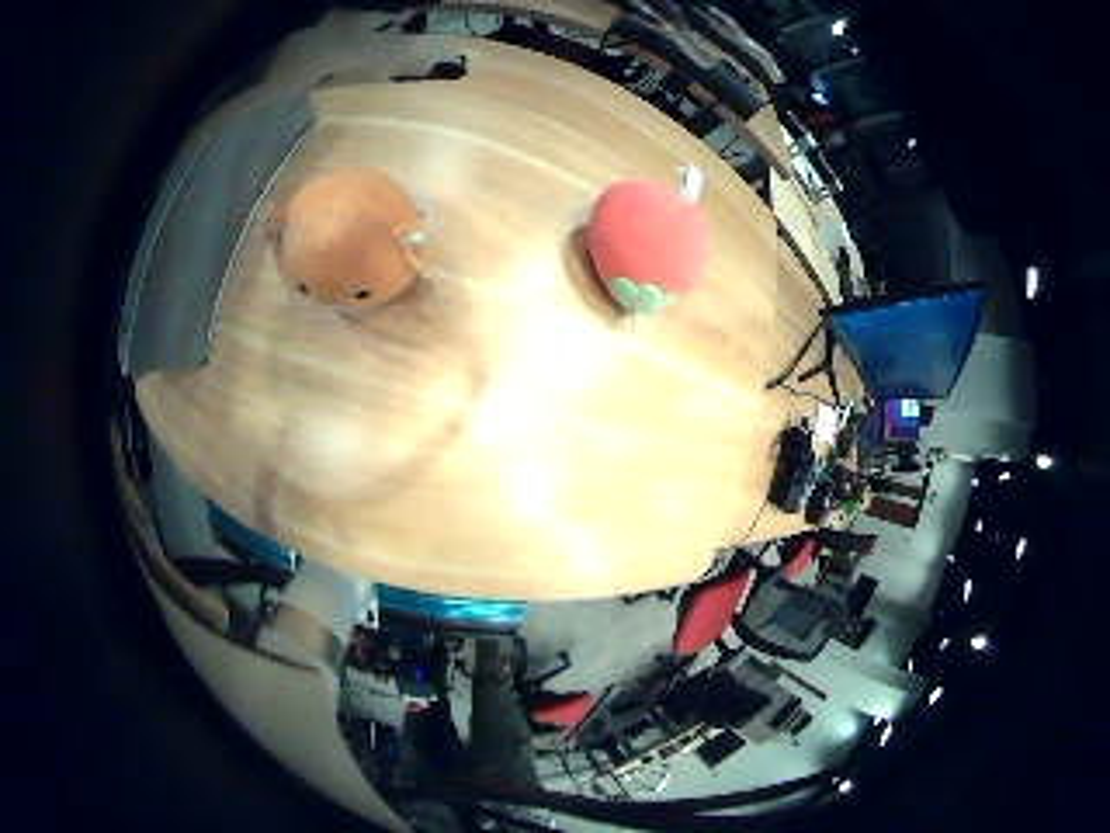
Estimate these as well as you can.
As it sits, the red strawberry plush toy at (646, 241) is 9.1 cm tall.
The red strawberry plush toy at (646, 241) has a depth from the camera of 19.6 cm.
